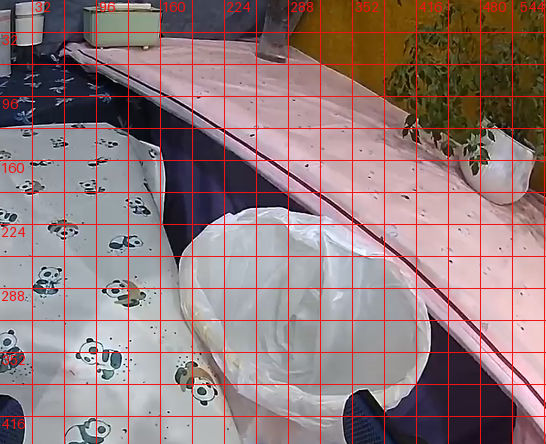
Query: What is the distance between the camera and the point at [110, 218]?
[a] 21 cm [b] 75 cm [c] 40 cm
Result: c
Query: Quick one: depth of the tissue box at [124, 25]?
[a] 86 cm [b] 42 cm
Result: a
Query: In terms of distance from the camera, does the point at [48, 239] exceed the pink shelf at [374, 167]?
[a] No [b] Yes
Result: a
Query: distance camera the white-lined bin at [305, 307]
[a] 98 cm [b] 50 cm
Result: b
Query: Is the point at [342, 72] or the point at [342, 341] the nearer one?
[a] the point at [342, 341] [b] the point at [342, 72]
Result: a
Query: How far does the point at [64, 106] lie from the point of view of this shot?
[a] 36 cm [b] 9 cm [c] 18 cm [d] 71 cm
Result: d
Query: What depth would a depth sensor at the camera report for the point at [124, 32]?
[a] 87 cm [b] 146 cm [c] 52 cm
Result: a
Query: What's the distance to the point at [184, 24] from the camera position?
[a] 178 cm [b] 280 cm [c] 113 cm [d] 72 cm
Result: c
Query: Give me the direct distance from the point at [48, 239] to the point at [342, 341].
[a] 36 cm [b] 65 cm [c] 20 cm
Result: a
